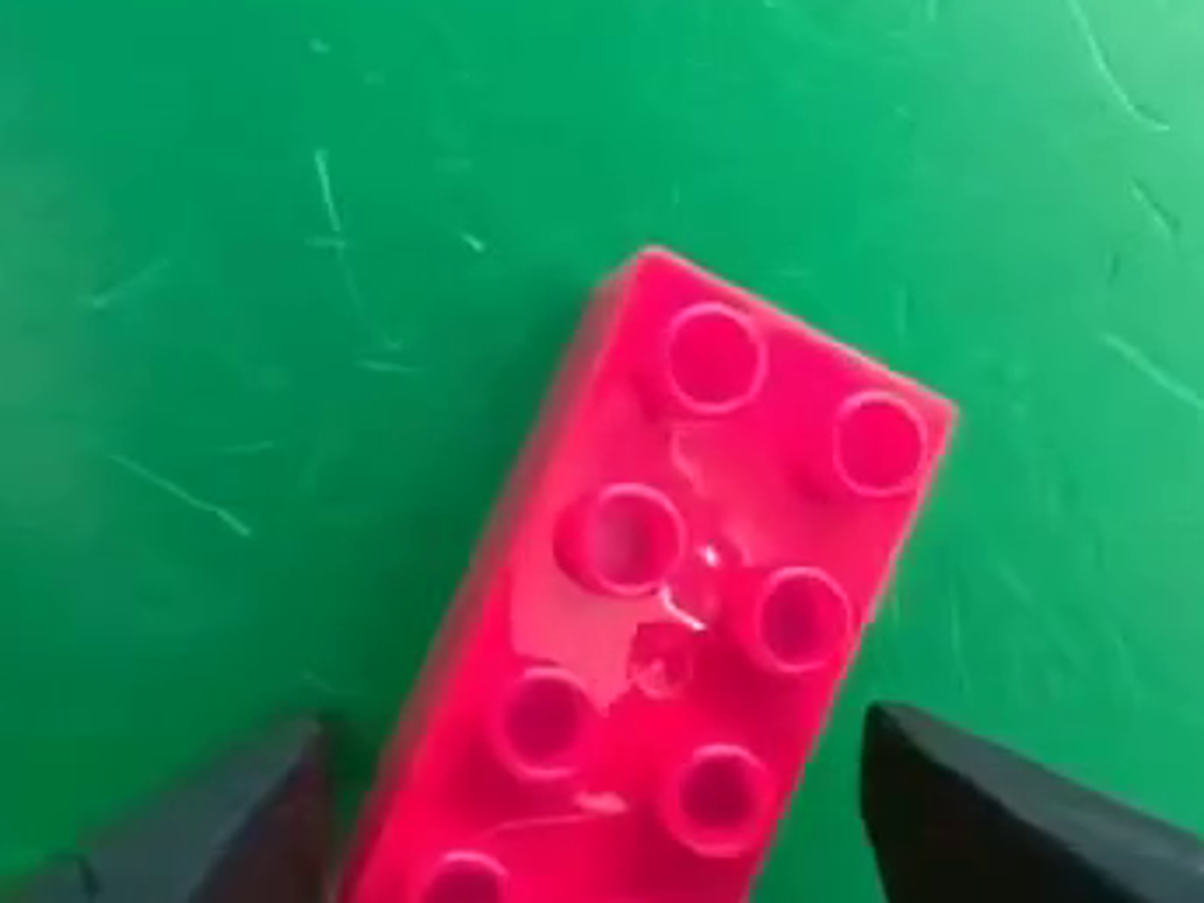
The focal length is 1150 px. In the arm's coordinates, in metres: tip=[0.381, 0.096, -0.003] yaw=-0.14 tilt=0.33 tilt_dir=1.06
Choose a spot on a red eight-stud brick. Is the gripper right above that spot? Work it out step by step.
Red eight-stud brick: at (652, 652)
Where the gripper would land: (629, 770)
Offset right in the picture ≈ -0.002 m
Offset up in the picture ≈ 0.014 m
Picture right, in the arm's axes = (cos(yaw), sin(yaw)) = (cos(-0.14), sin(-0.14)) = (0.990, -0.140)
Picture up, in the arm's axes = (-sin(yaw), cos(yaw)) = (0.140, 0.990)
Move = offset right × picture right + offset up × picture up = -0.002 × (0.990, -0.140) + 0.014 × (0.140, 0.990) = (0.000, 0.014) m
Target = tip + move = (0.381, 0.096) + (0.000, 0.014) = (0.381, 0.110) m
Length of the move = √(0.000² + 0.014²) = 0.014 m
Lined up (within 0.02 m)? 0.014 < 0.02, so yes
